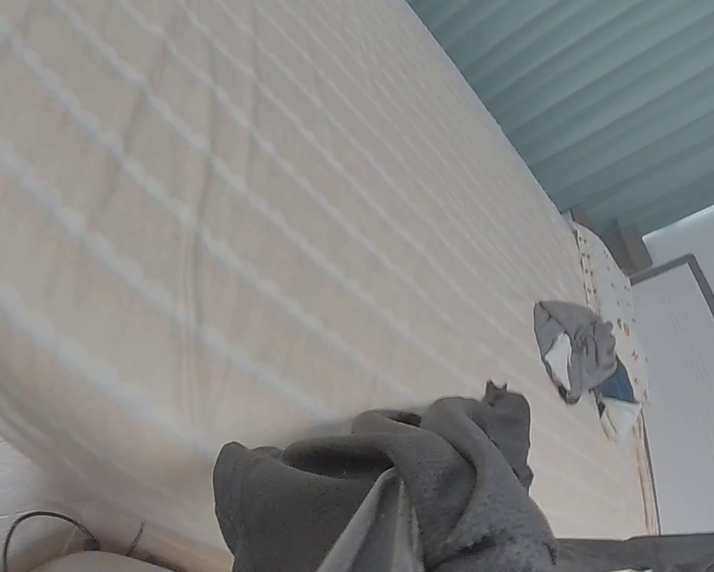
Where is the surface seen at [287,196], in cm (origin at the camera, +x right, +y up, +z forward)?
(-8.0, 10.0, 44.2)

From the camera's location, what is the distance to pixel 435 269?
0.610 metres

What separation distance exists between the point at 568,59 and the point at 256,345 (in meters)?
1.719

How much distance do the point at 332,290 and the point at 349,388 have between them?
0.108m

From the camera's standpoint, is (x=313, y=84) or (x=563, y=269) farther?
(x=563, y=269)

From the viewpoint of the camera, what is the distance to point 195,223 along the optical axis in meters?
0.351

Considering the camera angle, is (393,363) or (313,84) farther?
(313,84)

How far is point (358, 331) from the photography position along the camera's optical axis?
1.447 ft

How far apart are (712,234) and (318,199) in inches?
78.09

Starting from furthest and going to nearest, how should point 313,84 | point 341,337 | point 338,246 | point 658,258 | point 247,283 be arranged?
1. point 658,258
2. point 313,84
3. point 338,246
4. point 341,337
5. point 247,283

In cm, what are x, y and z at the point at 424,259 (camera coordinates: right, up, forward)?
(10.2, 4.1, 59.4)

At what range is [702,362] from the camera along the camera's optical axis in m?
1.113

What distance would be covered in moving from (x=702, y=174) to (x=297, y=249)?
2077mm

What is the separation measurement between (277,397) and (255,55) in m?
0.438

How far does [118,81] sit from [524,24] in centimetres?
160.9

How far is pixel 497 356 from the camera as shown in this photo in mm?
641

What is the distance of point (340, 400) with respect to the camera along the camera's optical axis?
388 millimetres

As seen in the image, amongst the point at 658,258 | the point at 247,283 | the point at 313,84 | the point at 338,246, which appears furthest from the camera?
the point at 658,258

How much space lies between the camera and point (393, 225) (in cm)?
56.9

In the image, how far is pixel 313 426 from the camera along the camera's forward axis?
1.167 ft

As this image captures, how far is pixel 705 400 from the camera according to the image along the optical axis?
1.029m

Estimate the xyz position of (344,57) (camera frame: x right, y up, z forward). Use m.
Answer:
(-0.034, 0.417, 0.665)

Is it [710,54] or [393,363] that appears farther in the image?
[710,54]
